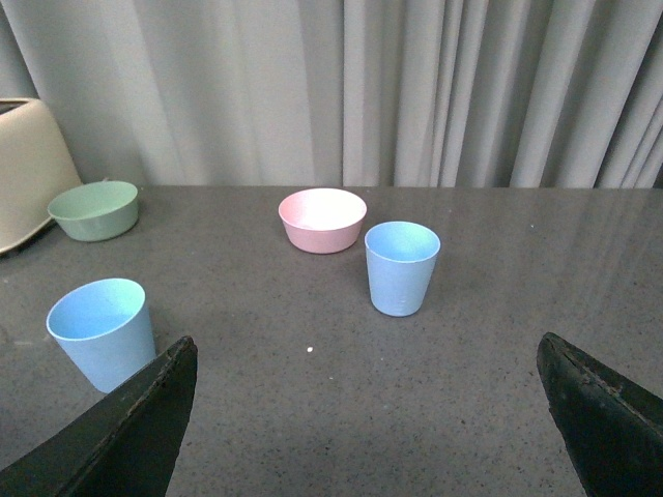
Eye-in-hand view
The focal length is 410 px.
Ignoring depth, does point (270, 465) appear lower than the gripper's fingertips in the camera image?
yes
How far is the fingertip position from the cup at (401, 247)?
37.0 centimetres
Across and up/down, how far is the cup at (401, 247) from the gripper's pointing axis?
right by 6.9 centimetres, down by 15.6 centimetres
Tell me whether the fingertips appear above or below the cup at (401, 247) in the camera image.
below
